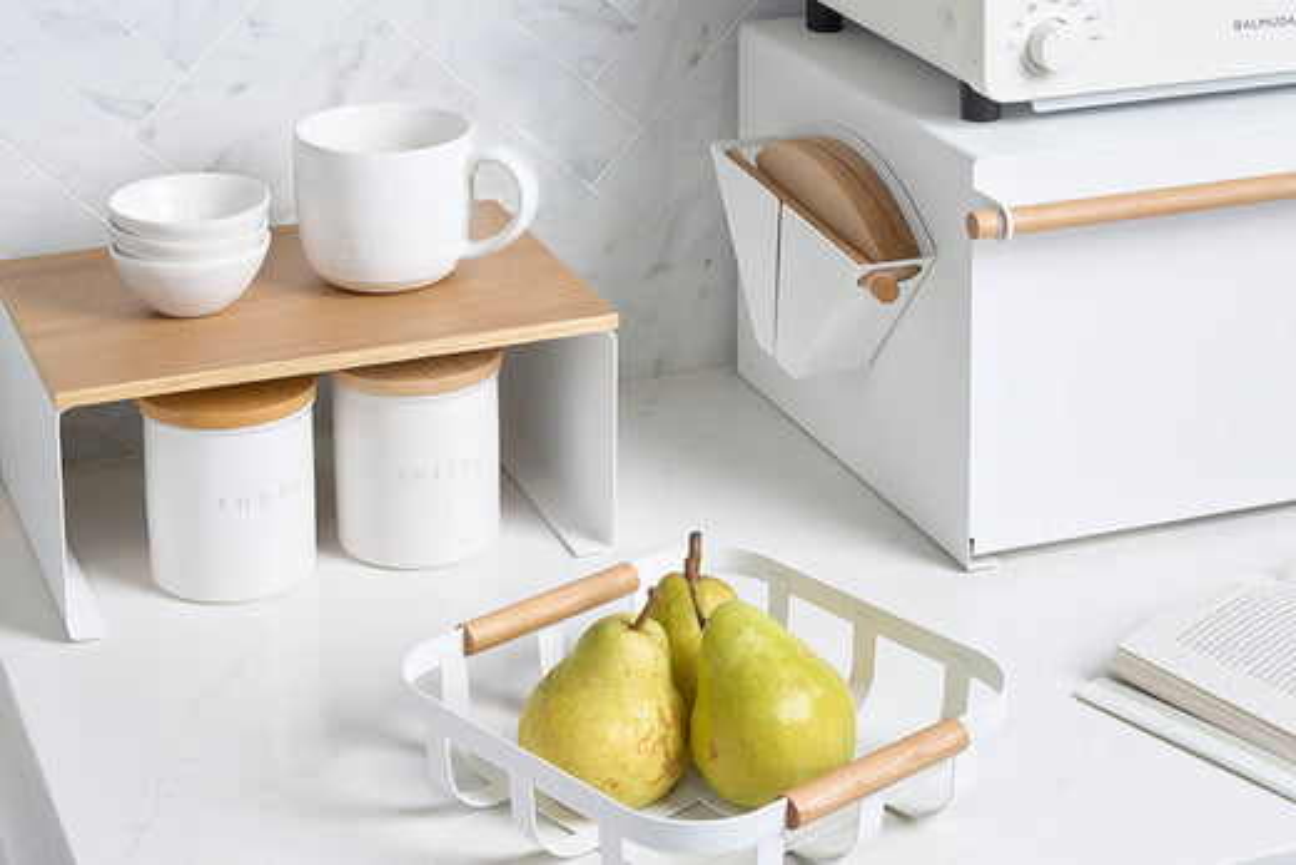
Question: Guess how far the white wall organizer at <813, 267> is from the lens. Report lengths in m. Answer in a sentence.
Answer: The distance from the camera to the white wall organizer at <813, 267> is 1.738 metres.

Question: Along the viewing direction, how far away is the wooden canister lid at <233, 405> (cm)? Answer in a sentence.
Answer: The range from the camera to the wooden canister lid at <233, 405> is 163.2 centimetres.

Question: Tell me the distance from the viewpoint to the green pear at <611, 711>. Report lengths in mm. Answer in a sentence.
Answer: From the viewpoint of this photo, the green pear at <611, 711> is 1439 millimetres away.

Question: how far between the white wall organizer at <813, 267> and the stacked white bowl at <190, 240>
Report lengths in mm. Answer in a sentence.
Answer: Taking depth into account, the white wall organizer at <813, 267> and the stacked white bowl at <190, 240> are 355 millimetres apart.

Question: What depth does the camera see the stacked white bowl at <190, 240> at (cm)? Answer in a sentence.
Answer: The estimated depth of the stacked white bowl at <190, 240> from the camera is 164.2 centimetres.

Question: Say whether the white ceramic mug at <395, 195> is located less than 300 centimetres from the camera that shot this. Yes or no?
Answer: Yes

